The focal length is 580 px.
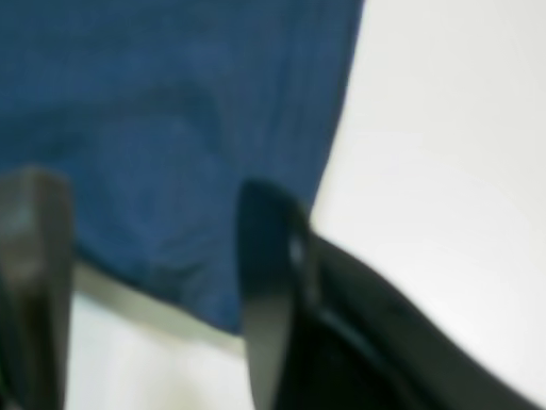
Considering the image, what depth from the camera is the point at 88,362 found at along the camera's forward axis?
0.160 m

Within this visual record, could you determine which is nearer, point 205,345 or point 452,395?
point 452,395

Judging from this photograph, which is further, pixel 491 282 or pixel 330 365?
pixel 491 282

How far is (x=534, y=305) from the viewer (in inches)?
7.62

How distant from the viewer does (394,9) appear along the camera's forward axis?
0.603ft

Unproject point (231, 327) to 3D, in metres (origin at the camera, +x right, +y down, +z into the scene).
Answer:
(-0.012, 0.036, 0.168)

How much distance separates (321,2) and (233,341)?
10.0 centimetres

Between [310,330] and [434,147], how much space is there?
114mm

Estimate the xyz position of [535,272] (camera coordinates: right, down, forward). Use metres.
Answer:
(0.077, 0.021, 0.194)

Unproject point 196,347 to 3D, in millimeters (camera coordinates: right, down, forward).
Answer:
(-23, 42, 168)

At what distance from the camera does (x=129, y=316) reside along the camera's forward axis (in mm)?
163

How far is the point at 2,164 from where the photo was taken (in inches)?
6.11

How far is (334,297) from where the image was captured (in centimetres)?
8.5

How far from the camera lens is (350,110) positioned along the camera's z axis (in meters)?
0.181

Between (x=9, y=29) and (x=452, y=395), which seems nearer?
(x=452, y=395)

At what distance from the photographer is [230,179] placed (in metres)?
0.170

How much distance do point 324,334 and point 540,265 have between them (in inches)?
5.20

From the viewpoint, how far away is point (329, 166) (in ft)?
0.587

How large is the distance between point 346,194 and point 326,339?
0.328 ft

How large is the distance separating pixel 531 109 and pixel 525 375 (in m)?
0.080

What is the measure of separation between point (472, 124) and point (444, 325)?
6.0cm
